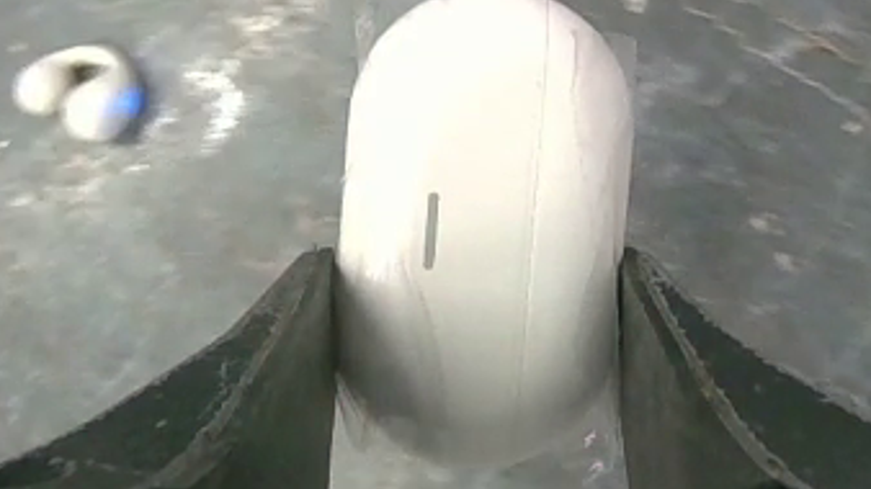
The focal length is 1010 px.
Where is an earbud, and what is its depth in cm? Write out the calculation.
Pixel: (91, 86)
Edge pixels: (14, 93), (145, 93)
Size in the image = 145 - 14 = 131 px
Actual size ≈ 3.1 cm
Distance = focal length * actual size / size in the image = 1010 * 3.1 / 131 = 23.9 cm
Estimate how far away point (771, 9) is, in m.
0.248
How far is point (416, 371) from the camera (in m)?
0.133
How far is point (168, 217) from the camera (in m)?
0.251
